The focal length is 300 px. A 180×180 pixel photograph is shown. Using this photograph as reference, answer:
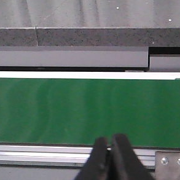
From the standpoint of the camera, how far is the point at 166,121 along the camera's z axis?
13.19 inches

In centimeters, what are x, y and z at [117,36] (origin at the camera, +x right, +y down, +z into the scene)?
(5.2, -10.4, 57.6)

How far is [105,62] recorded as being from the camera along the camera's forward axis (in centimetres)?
62.0

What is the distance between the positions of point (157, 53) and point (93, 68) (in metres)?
0.14

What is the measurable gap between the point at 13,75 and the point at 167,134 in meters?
0.41

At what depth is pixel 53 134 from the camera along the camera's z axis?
12.92 inches

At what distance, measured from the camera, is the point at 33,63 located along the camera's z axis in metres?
0.64

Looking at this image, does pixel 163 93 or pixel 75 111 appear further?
pixel 163 93

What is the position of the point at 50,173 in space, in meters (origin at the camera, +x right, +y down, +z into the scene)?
(-0.048, 0.101, 0.381)

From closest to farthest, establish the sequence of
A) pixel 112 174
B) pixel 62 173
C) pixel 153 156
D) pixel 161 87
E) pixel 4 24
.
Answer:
pixel 112 174
pixel 153 156
pixel 62 173
pixel 161 87
pixel 4 24

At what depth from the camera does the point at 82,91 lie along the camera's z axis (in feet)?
1.34

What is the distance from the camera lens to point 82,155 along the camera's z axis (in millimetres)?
312

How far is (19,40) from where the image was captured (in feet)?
2.00

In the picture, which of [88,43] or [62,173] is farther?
[88,43]

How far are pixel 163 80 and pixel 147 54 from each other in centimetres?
18.6

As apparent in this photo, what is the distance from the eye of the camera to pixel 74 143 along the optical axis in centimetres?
31.4

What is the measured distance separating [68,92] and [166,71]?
10.95 inches

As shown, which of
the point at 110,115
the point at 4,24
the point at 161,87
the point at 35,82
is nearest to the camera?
the point at 110,115

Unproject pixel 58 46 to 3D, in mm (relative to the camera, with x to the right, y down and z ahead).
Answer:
(-63, -88, 609)

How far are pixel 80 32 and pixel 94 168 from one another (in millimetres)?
513

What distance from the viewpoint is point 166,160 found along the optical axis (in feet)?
0.97

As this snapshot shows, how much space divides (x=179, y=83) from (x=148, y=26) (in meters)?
0.20

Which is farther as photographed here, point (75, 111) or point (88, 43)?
point (88, 43)
